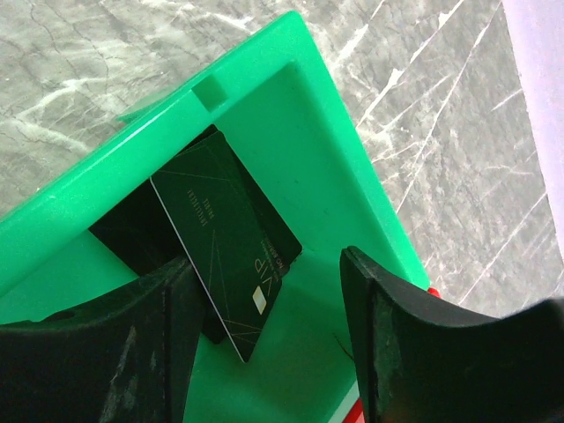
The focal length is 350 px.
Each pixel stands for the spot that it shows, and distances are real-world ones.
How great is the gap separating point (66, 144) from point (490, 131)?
1.111 feet

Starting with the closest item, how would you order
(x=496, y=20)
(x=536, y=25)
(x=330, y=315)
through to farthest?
1. (x=330, y=315)
2. (x=496, y=20)
3. (x=536, y=25)

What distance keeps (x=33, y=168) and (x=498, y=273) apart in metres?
0.414

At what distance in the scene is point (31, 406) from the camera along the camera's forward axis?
5.3 centimetres

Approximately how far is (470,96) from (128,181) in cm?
30.1

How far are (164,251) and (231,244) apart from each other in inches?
1.13

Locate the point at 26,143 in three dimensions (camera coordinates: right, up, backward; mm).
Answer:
(-95, 24, -124)

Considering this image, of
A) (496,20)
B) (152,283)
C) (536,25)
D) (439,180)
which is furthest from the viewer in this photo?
(536,25)

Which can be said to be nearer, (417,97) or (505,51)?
(417,97)

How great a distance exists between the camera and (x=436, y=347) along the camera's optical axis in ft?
0.179

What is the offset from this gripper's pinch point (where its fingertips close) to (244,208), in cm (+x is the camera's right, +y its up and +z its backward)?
(-1.6, 1.7, -0.2)

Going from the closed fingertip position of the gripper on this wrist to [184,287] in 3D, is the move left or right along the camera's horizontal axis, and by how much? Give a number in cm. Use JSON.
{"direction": "left", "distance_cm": 3.2}

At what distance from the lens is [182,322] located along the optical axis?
0.115m

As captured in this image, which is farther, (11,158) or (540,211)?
(540,211)

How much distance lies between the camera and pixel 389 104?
235 mm

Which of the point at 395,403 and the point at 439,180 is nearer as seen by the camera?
the point at 395,403

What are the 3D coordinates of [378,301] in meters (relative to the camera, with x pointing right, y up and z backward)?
(0.023, -0.024, -0.090)

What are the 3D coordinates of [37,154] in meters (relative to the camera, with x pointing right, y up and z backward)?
(-0.092, 0.020, -0.126)

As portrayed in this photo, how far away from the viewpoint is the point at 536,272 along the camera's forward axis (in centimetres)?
44.0

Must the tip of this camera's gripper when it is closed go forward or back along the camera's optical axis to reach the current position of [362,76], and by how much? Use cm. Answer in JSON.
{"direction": "forward", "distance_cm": 6.8}

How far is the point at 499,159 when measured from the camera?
0.340 metres

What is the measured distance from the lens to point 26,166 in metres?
0.125

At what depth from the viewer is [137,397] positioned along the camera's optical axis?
8.1 cm

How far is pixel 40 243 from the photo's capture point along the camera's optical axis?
7.4 centimetres

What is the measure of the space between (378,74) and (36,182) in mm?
198

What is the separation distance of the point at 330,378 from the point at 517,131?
34.2 cm

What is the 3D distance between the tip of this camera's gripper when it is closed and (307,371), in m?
0.055
